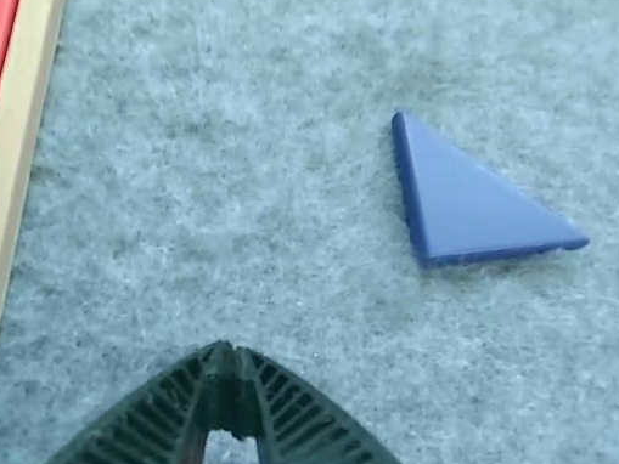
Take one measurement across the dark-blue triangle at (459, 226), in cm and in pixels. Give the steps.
Physical size ≈ 3.3 cm
Edges: (433, 265), (495, 174)
Size in the image = √((495 - 433)² + (265 - 174)²) = 110 px
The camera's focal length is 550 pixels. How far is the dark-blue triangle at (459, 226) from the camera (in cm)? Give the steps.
Depth = focal length · physical size / size in the image = 550 · 3.3 / 110 = 16.5 cm
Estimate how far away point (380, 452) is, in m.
0.09
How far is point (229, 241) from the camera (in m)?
0.16
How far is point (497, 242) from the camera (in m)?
0.15
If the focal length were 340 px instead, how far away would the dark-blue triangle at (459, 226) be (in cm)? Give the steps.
Depth = focal length · physical size / size in the image = 340 · 3.3 / 110 = 10.2 cm
